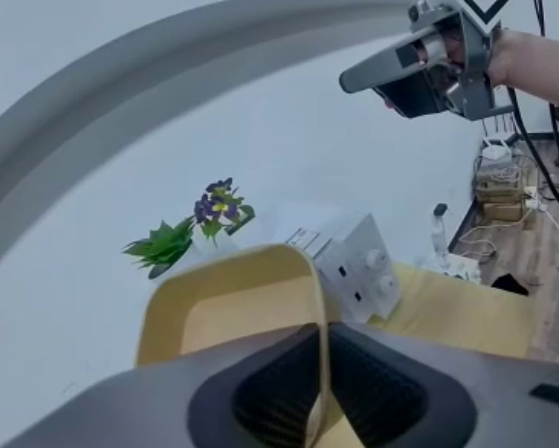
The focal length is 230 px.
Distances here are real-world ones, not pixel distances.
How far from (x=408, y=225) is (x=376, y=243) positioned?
72.2 centimetres

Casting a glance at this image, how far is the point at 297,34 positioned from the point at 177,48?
0.374 meters

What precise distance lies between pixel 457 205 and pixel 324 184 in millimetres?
1103

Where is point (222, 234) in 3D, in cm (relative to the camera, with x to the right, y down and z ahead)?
(-10.6, 2.0, 43.0)

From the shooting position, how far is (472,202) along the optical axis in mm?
1331

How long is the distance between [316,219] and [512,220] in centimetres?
159.9

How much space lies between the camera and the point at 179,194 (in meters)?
0.554

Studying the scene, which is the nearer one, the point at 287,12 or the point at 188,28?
the point at 188,28

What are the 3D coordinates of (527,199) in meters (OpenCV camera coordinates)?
(1.579, -0.143, 0.960)

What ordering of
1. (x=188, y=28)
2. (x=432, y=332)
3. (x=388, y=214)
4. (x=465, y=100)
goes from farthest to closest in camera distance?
1. (x=388, y=214)
2. (x=188, y=28)
3. (x=432, y=332)
4. (x=465, y=100)

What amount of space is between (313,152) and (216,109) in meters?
0.317

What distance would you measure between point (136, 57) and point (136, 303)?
56.5 cm

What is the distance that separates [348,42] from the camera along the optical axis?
0.693 metres

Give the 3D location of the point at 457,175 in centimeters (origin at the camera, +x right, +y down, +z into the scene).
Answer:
(111.9, -30.9, 117.1)

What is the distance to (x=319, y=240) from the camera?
0.389m

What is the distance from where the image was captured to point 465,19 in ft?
0.368

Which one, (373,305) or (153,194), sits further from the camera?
(153,194)

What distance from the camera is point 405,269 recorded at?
537 millimetres

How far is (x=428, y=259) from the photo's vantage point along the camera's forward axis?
1076 mm

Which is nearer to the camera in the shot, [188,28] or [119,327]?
[188,28]

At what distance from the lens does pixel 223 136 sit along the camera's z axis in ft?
1.898

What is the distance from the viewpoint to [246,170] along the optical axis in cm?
61.9

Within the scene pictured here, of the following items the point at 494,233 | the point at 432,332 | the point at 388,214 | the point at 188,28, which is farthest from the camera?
the point at 494,233
